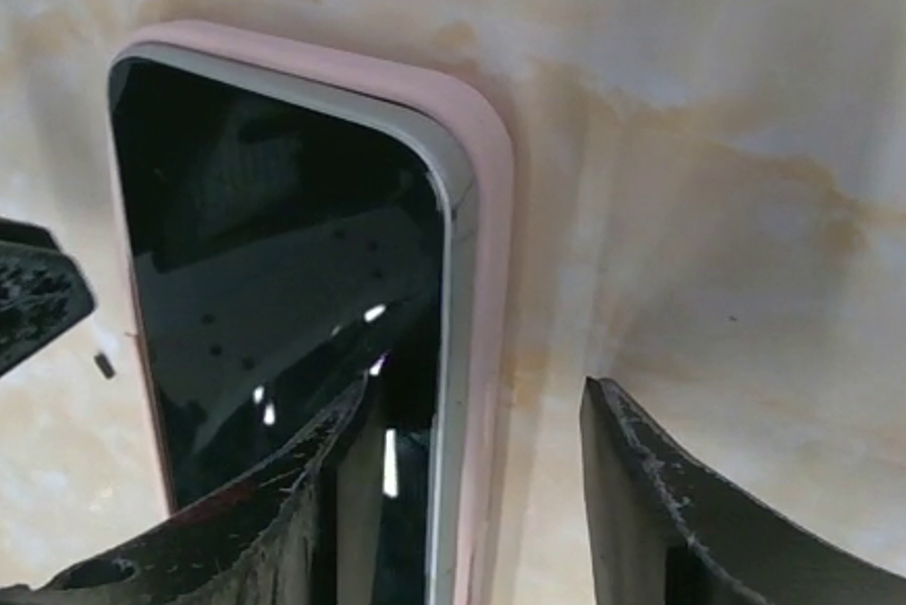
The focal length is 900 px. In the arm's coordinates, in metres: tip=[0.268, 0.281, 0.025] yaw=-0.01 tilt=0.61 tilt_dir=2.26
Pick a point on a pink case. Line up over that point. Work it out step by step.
Pink case: pixel (420, 90)
Spot straight below the gripper: (489, 393)
Offset right in the picture ≈ -0.010 m
Offset up in the picture ≈ 0.050 m
Picture right, in the arm's axes = (cos(yaw), sin(yaw)) = (cos(-0.01), sin(-0.01)) = (1.000, -0.010)
Picture up, in the arm's axes = (-sin(yaw), cos(yaw)) = (0.010, 1.000)
Move = offset right · picture right + offset up · picture up = -0.010 · (1.000, -0.010) + 0.050 · (0.010, 1.000) = (-0.009, 0.050) m
Target = tip + move = (0.268, 0.281) + (-0.009, 0.050) = (0.259, 0.331) m
Distance to move = √((-0.009)² + 0.050²) = 0.051 m
Lined up before moving (within 0.02 m)? 0.051 ≥ 0.02, so no
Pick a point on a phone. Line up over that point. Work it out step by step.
Phone: pixel (316, 163)
Spot straight below the gripper: (489, 393)
Offset right in the picture ≈ -0.023 m
Offset up in the picture ≈ 0.040 m
Picture right, in the arm's axes = (cos(yaw), sin(yaw)) = (cos(-0.01), sin(-0.01)) = (1.000, -0.010)
Picture up, in the arm's axes = (-sin(yaw), cos(yaw)) = (0.010, 1.000)
Move = offset right · picture right + offset up · picture up = -0.023 · (1.000, -0.010) + 0.040 · (0.010, 1.000) = (-0.023, 0.040) m
Target = tip + move = (0.268, 0.281) + (-0.023, 0.040) = (0.245, 0.321) m
Distance to move = √((-0.023)² + 0.040²) = 0.046 m
Lined up before moving (within 0.02 m)? 0.046 ≥ 0.02, so no
